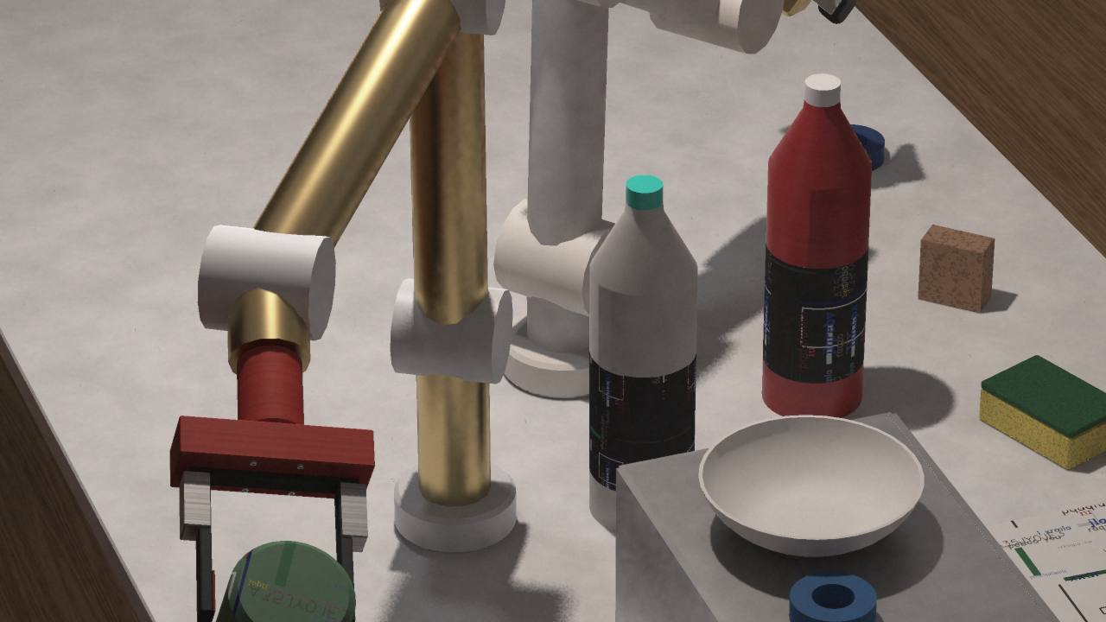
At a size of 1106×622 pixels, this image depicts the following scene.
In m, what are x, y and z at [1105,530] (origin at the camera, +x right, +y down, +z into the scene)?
(0.460, 0.183, 3.447)

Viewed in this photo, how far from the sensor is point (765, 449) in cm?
322.0

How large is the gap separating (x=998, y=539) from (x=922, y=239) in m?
0.393

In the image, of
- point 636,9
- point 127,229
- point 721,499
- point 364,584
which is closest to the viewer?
point 721,499

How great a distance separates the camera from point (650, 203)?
3313 millimetres

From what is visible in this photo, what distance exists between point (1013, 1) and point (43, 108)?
1951mm

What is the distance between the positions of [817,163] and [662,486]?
0.385m

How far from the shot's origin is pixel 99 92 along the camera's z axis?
411.4 centimetres

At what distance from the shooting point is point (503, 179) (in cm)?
396.0

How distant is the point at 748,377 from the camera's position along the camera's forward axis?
3654mm

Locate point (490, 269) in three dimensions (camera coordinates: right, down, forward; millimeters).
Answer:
(-58, -39, 3816)

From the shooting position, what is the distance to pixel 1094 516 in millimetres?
3466

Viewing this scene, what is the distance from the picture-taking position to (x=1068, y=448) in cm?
351.4

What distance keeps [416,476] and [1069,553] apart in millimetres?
545

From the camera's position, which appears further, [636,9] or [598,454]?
[636,9]

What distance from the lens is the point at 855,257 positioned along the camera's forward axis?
3520 mm

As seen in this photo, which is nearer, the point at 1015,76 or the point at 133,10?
the point at 133,10
